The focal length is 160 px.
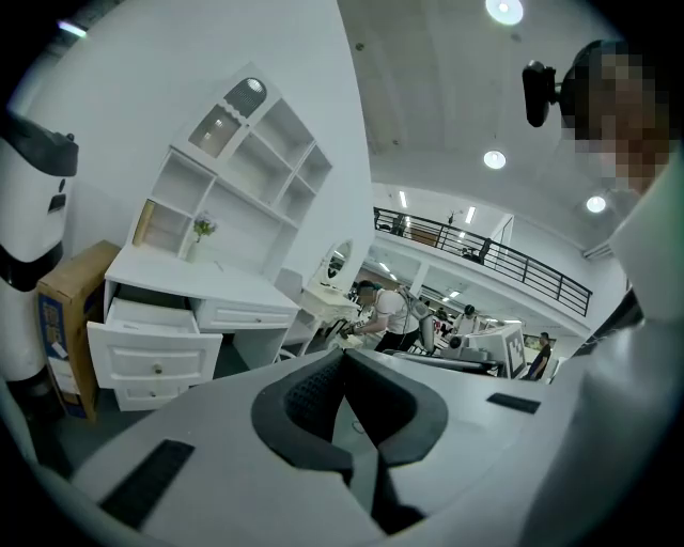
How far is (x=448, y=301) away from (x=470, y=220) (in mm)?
2961

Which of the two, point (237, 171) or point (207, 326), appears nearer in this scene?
point (207, 326)

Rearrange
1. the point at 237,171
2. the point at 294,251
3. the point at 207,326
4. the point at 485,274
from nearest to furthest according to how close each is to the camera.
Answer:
the point at 207,326 → the point at 237,171 → the point at 294,251 → the point at 485,274

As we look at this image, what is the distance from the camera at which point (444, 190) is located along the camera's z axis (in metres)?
4.232

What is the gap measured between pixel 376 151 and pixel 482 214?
4.201 m

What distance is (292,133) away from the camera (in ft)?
3.341

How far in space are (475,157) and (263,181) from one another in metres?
5.486

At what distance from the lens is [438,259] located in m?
4.059

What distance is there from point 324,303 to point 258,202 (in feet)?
4.040

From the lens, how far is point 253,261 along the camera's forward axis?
1312mm

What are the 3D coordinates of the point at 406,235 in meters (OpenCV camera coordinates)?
(1.998, -1.182, 4.869)

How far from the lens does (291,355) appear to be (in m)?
1.619

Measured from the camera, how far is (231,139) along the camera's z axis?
62.4 centimetres

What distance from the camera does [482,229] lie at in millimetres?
4520

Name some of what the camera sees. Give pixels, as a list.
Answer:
- open drawer (151, 344)

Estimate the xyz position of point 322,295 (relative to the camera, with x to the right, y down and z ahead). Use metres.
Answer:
(-0.276, 0.291, 2.025)

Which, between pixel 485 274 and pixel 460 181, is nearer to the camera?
pixel 485 274

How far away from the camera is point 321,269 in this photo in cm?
213.8
